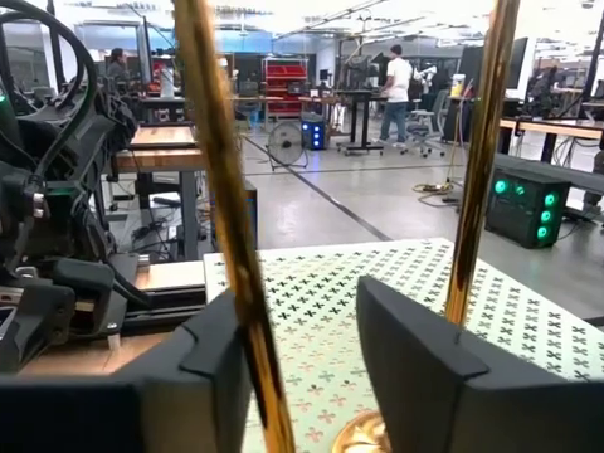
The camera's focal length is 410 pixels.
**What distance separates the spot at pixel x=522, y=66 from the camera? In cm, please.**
368 cm.

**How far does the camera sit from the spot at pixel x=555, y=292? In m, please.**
2.39 m.

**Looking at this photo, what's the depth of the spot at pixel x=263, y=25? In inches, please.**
199 in.

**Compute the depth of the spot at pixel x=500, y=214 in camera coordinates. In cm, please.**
323 cm.

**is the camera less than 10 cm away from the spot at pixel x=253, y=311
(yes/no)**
Yes.

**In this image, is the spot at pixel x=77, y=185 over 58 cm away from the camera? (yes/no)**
No.

